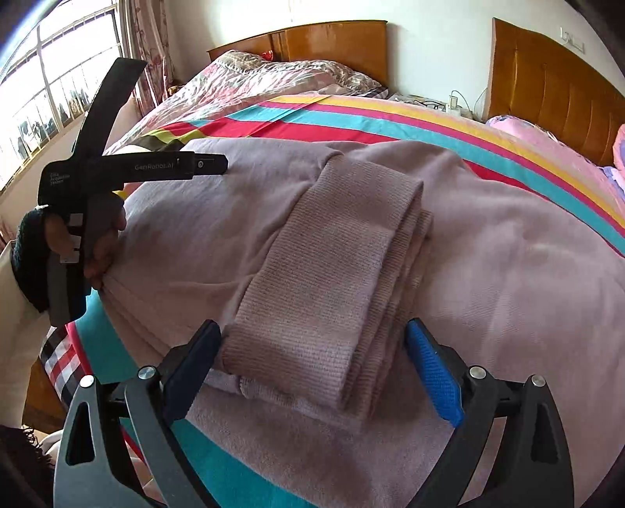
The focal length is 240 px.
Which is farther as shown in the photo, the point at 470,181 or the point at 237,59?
the point at 237,59

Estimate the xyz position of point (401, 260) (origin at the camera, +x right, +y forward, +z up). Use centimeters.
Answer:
(4.6, 12.3, -0.1)

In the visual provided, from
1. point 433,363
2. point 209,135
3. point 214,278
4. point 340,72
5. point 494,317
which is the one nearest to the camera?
point 433,363

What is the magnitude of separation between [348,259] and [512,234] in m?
0.130

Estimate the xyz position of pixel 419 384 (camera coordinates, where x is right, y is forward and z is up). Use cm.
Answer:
(4.9, 9.4, -5.9)

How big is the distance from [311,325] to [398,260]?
0.187 feet

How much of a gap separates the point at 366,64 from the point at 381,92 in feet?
0.836

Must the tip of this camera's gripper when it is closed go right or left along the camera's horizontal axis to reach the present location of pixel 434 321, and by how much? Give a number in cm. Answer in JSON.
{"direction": "right", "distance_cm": 6.2}

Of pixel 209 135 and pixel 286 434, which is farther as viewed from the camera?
pixel 209 135

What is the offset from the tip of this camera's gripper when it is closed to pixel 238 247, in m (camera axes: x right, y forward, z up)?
(-0.049, 0.016, 0.043)

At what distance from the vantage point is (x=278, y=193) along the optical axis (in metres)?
0.160

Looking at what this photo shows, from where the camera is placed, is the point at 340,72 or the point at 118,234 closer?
the point at 118,234

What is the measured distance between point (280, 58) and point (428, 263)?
185.2 cm

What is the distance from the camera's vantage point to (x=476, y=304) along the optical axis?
112mm

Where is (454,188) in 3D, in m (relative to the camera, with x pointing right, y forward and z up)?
(0.117, 0.172, 0.058)

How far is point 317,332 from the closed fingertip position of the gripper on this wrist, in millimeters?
29

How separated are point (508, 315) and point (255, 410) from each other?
146 mm

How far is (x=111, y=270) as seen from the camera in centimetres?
15.3

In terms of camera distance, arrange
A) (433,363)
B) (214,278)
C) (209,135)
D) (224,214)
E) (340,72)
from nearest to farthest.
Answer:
1. (433,363)
2. (214,278)
3. (224,214)
4. (209,135)
5. (340,72)

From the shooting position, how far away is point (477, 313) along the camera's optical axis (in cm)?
10.9

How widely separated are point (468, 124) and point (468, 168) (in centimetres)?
22.3

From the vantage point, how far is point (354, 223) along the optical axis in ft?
0.431

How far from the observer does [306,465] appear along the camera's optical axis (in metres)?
0.078

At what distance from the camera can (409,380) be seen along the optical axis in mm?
97

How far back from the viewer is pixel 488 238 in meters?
0.135

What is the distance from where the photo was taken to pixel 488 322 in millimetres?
104

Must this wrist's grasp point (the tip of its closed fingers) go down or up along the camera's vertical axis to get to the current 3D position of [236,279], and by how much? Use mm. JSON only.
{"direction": "up", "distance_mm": 24}
